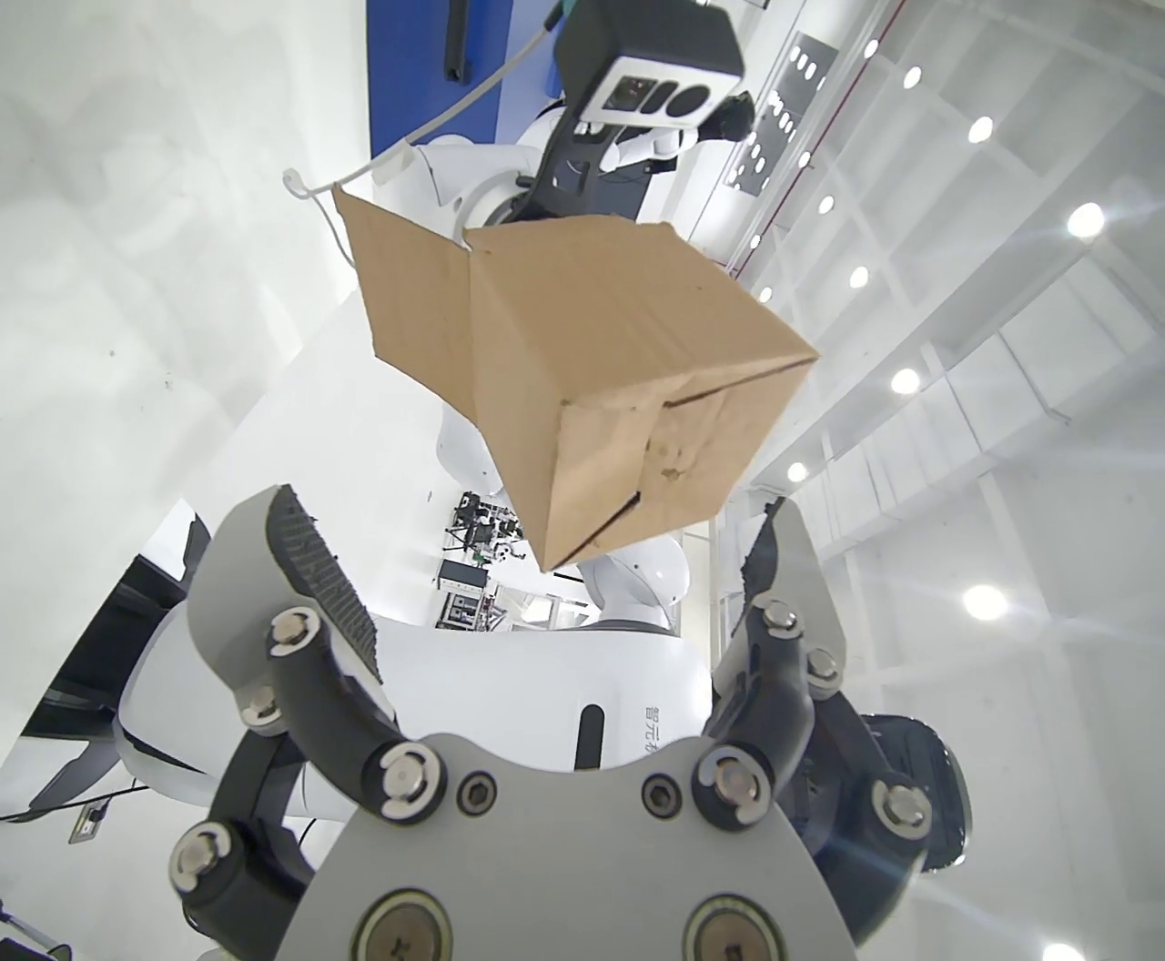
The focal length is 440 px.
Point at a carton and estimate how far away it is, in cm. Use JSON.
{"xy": [601, 383], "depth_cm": 10.9}
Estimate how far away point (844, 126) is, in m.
5.56
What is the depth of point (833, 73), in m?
5.28
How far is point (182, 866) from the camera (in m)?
0.06
